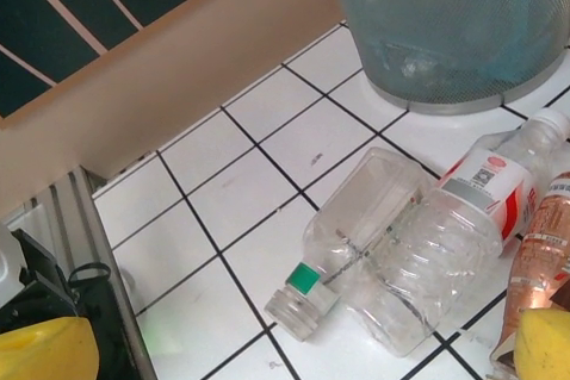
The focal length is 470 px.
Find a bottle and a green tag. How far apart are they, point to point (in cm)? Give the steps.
Bottle: at (385, 184), depth: about 36.3 cm
Green tag: at (304, 278), depth: about 35.4 cm
Offset in the image plane: about 9.4 cm
Depth offset = 36.3 - 35.4 = 0.9 cm
Total distance = sqrt(offset in the image plane^2 + depth offset^2) = sqrt(9.4^2 + 0.9^2) = 9.4 cm
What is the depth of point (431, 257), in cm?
33.8
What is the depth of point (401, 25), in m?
0.39
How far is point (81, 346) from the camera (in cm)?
8.9
